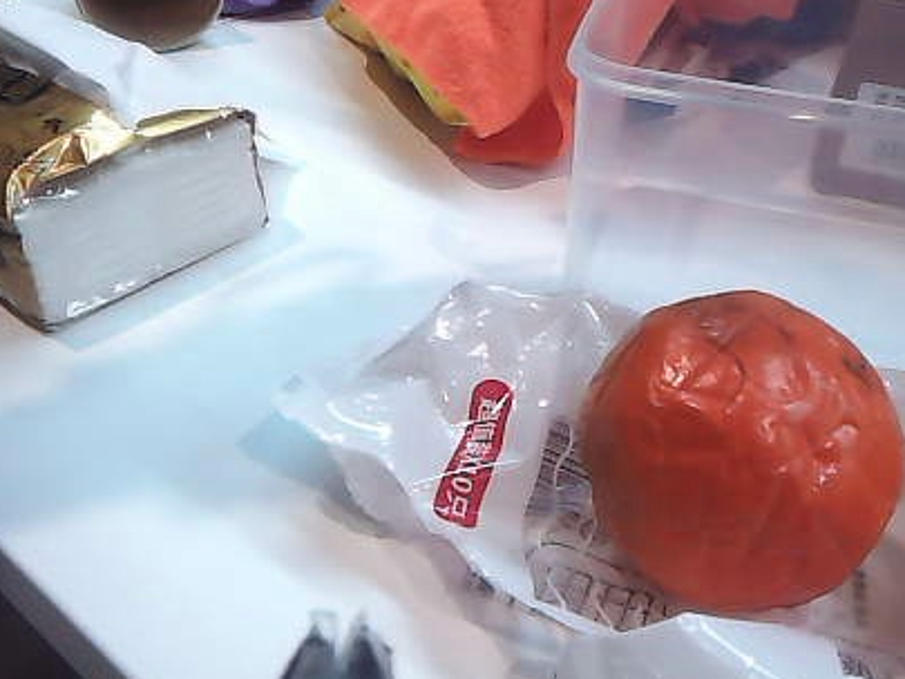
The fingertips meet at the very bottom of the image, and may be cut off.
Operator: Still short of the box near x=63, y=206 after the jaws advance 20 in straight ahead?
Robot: no
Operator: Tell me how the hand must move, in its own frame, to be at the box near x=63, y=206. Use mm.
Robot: left: 109 mm / down: 36 mm / forward: 230 mm
